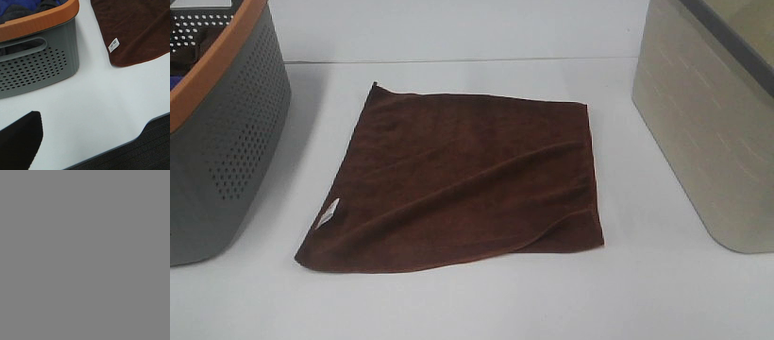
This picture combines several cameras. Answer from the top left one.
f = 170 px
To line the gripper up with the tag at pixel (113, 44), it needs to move 0.7 inches right.
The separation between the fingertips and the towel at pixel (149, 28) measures 17.6 inches.
